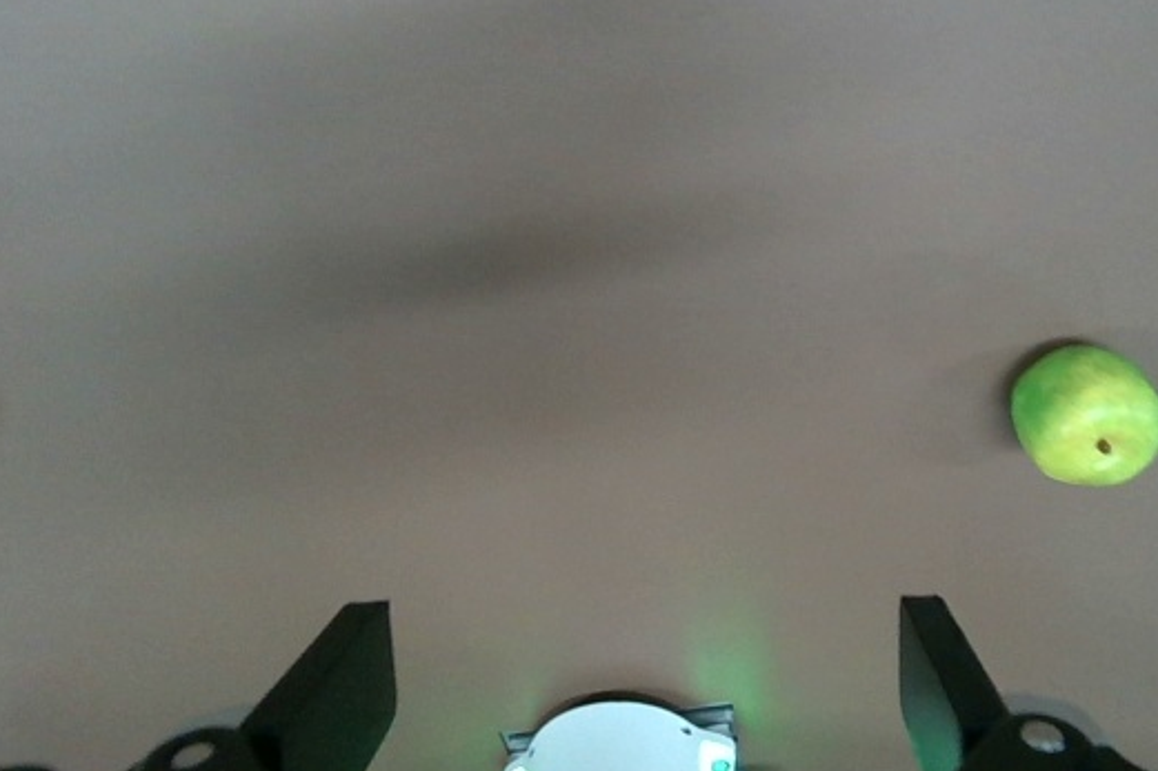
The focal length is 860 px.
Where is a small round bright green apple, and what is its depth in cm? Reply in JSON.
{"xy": [1090, 421], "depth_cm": 47.7}
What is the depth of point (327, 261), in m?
0.492
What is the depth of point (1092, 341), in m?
0.529
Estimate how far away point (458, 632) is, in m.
0.633
